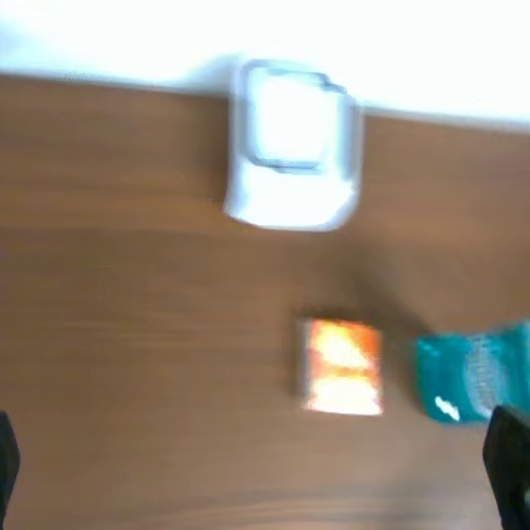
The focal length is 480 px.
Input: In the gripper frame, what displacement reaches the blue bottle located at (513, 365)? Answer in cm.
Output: 18.1 right / 13.7 down / 19.8 forward
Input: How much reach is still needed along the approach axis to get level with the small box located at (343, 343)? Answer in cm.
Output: 26.4
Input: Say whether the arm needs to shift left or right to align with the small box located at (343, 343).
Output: right
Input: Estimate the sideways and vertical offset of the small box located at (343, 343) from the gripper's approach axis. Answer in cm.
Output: 7.5 right / 16.5 down
